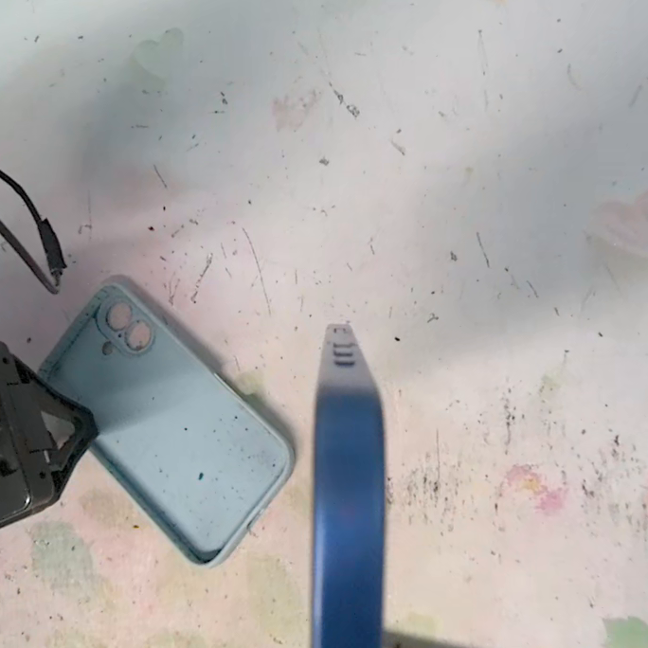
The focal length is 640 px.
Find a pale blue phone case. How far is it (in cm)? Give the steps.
Position in the image: (202, 461)
Opposite edges: (67, 329), (256, 517)
Size in pixels = √((256 − 67)² + (517 − 329)²) = 267 px
True size ≈ 15.3 cm
Distance = focal length × true size / size in pixels = 640 × 15.3 / 267 = 36.7 cm
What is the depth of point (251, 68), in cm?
38.6
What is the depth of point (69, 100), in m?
0.413
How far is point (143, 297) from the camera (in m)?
0.368
